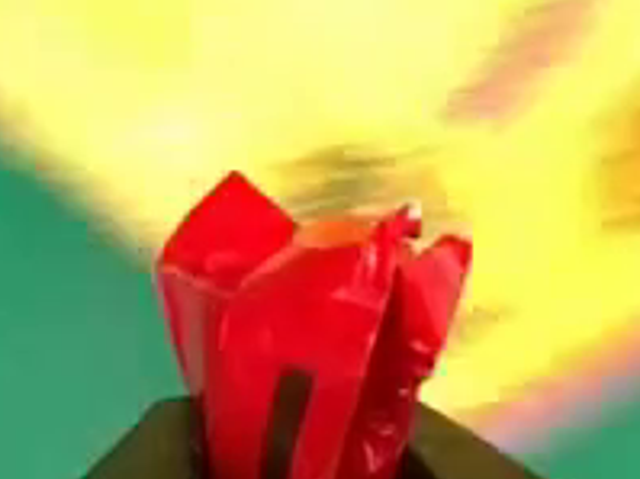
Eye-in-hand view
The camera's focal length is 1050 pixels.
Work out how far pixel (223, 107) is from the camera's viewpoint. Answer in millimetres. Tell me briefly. The depth of pixel (223, 107) is 138 mm.
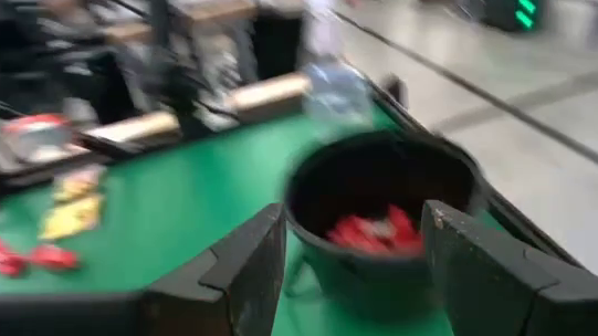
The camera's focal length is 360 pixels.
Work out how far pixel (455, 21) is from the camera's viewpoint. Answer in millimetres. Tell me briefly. The depth of pixel (455, 21) is 3441 mm.
